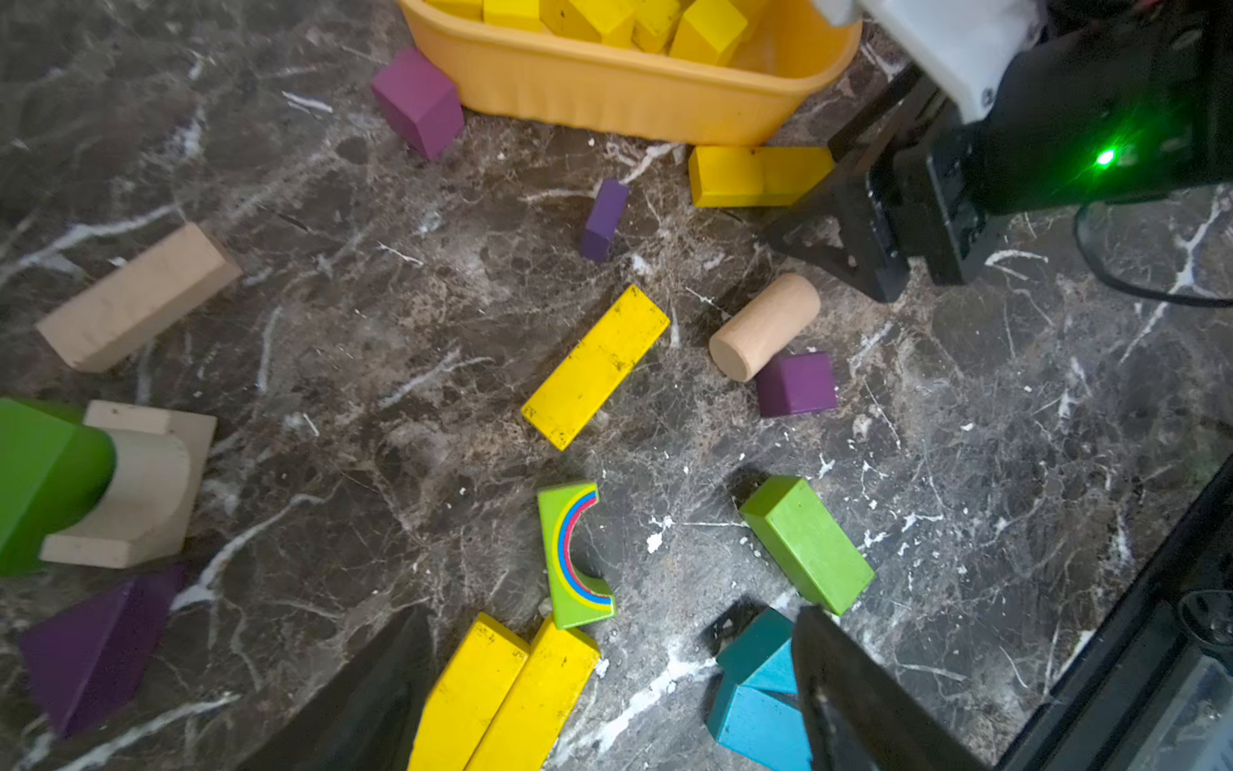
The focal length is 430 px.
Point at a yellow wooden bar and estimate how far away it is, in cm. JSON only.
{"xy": [490, 656], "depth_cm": 20.0}
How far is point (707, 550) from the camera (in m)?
0.239
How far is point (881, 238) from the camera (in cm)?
19.0
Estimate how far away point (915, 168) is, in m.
0.167
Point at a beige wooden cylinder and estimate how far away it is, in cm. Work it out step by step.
Pixel: (781, 311)
Edges: (746, 305), (784, 346)
Span in the image = sqrt((784 - 746)^2 + (346 - 305)^2) = 56 px
Physical span ≈ 2.9 cm
Distance = focal length * physical span / span in the image = 430 * 2.9 / 56 = 22.3 cm
